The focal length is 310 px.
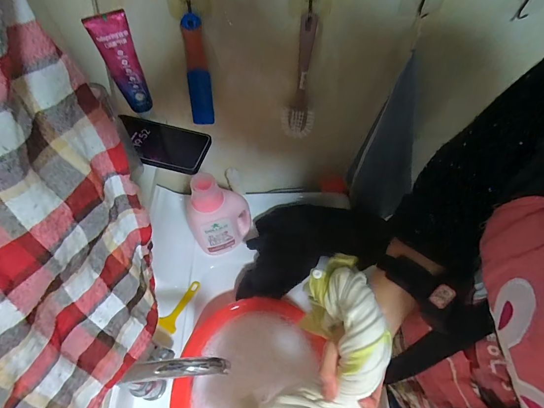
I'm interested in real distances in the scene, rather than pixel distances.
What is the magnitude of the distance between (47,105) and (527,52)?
65.6 centimetres

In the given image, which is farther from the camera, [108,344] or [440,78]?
[440,78]

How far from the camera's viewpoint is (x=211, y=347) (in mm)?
649

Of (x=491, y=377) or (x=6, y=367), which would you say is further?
(x=491, y=377)

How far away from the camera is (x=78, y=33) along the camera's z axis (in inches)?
15.90

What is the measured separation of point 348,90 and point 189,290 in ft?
1.753

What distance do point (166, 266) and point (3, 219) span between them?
554 mm

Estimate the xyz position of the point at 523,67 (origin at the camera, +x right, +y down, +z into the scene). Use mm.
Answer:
(421, -229, 528)

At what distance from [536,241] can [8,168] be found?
0.331m

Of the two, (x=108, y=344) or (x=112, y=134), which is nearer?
(x=112, y=134)

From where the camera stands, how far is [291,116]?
545 millimetres

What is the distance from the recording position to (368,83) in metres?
0.600

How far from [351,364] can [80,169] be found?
0.328m

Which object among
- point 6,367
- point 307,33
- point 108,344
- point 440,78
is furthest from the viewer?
point 440,78

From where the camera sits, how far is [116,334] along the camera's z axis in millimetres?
232

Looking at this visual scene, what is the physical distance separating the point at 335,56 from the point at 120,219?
1.502 feet

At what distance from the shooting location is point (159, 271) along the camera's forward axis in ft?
2.171

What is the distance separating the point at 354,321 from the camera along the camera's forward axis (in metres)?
0.354

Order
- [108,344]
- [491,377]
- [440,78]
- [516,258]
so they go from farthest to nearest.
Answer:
1. [440,78]
2. [491,377]
3. [516,258]
4. [108,344]

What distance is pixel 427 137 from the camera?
2.178ft

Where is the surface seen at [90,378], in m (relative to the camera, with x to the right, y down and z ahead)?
(-0.125, 0.120, 0.216)

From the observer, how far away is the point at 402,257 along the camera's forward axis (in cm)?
39.8

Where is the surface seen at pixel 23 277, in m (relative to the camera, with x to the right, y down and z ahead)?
(-0.120, 0.035, 0.152)
